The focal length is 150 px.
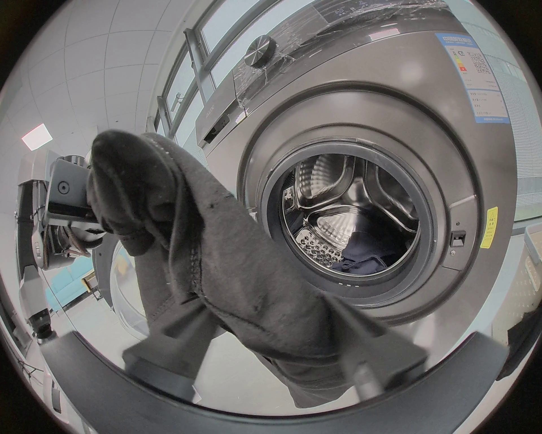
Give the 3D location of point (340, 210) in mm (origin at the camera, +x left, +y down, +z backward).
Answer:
(-249, -21, -501)

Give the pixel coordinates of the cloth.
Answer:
[225, 265]

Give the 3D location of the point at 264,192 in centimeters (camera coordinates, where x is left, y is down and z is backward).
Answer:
(1.4, -4.7, -29.1)

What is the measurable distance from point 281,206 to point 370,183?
287 mm

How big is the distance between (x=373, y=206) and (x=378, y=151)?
0.34 metres

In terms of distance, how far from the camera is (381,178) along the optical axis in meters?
0.37

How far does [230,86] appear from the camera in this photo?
0.728 ft

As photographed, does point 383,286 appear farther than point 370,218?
No

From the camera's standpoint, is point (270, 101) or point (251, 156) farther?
point (251, 156)

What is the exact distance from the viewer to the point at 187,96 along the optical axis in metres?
1.45

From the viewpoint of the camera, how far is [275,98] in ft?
0.61

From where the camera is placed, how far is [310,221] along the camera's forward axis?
0.61 meters

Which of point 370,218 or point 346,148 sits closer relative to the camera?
point 346,148

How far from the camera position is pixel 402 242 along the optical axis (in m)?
0.36

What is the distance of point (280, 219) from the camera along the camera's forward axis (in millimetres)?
372

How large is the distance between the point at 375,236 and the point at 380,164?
35.6 cm

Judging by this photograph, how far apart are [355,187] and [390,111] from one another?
340mm

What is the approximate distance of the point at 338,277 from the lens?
331mm
